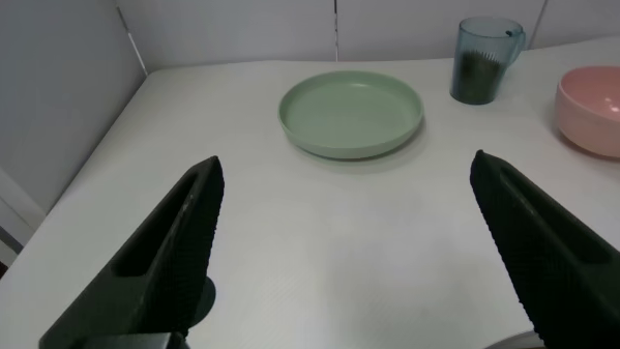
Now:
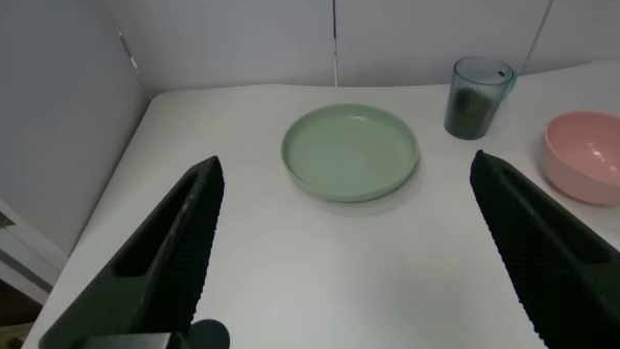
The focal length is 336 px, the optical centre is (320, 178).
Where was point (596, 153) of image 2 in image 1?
[614, 109]
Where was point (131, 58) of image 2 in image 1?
[129, 34]
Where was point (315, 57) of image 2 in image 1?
[315, 32]
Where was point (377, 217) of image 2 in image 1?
[380, 174]
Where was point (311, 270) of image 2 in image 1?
[307, 224]
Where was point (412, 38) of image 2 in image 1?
[414, 12]
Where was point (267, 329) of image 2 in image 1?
[257, 281]
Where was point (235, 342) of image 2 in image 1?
[221, 294]
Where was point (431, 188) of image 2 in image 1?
[437, 148]
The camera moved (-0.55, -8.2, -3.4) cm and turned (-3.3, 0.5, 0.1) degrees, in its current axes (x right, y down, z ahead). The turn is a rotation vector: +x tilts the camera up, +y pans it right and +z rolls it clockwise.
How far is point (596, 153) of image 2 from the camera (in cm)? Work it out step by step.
In image 1: (614, 109)
Lens distortion: small
Corrected for the turn = (614, 109) rotated by (3.3, -0.5, -0.1) degrees = (613, 89)
Shift in y = 89 - 153 = -64 px
Pixels from centre = 89 - 178 = -89 px
Depth = (focal length * move down - pixels from centre * move ahead) / shift = (336 * (-8.2) - (-89) * (-3.4)) / (-64) = (-2755.2 - 302.6) / (-64) = -3057.8 / (-64) = 47.8 cm
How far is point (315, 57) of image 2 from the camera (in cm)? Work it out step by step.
In image 1: (315, 32)
Lens distortion: small
Corrected for the turn = (315, 32) rotated by (3.3, -0.5, -0.1) degrees = (312, 8)
Shift in y = 8 - 57 = -49 px
Pixels from centre = 8 - 178 = -170 px
Depth = (focal length * move down - pixels from centre * move ahead) / shift = (336 * (-8.2) - (-170) * (-3.4)) / (-49) = (-2755.2 - 578) / (-49) = -3333.2 / (-49) = 68.0 cm
